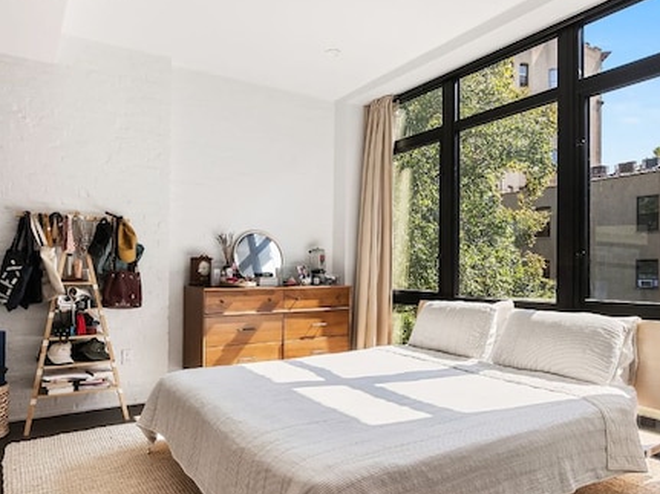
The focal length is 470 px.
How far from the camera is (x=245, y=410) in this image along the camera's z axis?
6.46ft

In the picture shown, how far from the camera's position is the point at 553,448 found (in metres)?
2.01

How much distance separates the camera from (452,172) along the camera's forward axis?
4.20m

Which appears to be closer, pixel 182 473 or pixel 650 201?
pixel 182 473

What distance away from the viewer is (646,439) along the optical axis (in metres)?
2.80

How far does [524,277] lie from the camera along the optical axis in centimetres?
364

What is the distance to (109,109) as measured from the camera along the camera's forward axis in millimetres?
3496

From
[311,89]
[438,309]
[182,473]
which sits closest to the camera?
[182,473]

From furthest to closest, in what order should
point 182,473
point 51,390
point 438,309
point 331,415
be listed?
1. point 438,309
2. point 51,390
3. point 182,473
4. point 331,415

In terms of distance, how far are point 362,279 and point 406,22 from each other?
2234mm

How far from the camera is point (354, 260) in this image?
15.8 feet

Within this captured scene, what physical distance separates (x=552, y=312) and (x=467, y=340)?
524 mm

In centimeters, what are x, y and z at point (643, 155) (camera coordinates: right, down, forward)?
(184, -54, 309)

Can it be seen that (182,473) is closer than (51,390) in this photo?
Yes

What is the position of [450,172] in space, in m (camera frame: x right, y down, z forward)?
(1.00, -0.64, 4.20)

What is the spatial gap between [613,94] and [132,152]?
3.33 metres

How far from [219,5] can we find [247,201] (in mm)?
1759

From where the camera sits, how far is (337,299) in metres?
4.39

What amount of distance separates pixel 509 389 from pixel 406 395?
0.57 metres

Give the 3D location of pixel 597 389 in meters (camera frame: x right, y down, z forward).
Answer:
(1.31, 0.71, 2.54)

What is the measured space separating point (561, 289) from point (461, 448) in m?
2.00

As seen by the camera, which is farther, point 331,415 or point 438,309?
point 438,309

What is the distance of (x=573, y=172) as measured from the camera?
3340 millimetres
